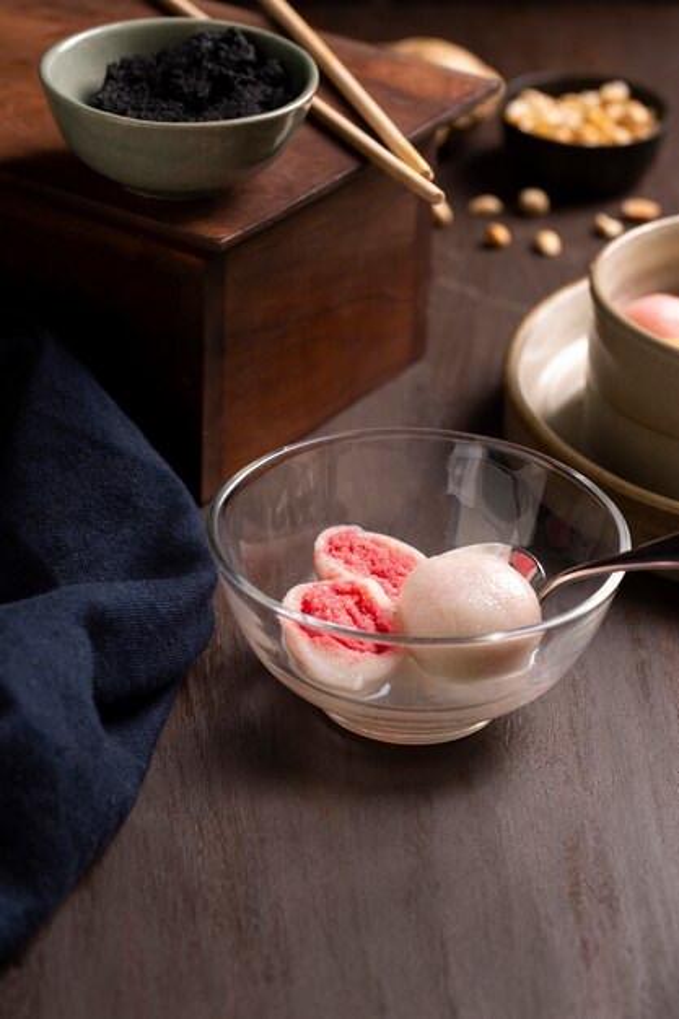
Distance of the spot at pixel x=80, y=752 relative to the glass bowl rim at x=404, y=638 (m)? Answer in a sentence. The direct distance between the glass bowl rim at x=404, y=638 and the spot at pixel x=80, y=752 works out to 0.097 meters.
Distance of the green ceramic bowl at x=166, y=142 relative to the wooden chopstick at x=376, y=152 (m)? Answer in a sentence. The direct distance between the wooden chopstick at x=376, y=152 and the green ceramic bowl at x=166, y=142 works out to 0.087 meters.
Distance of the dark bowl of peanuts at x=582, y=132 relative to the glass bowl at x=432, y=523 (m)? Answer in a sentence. The direct distance between the glass bowl at x=432, y=523 and the dark bowl of peanuts at x=582, y=132 works out to 0.311 meters.
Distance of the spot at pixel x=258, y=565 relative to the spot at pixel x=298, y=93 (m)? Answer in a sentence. The direct distance between the spot at pixel x=298, y=93 and the spot at pixel x=258, y=565 works out to 0.163 meters.
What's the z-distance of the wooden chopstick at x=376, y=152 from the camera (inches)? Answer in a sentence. The wooden chopstick at x=376, y=152 appears at a camera distance of 29.2 inches.
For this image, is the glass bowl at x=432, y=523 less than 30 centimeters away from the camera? no
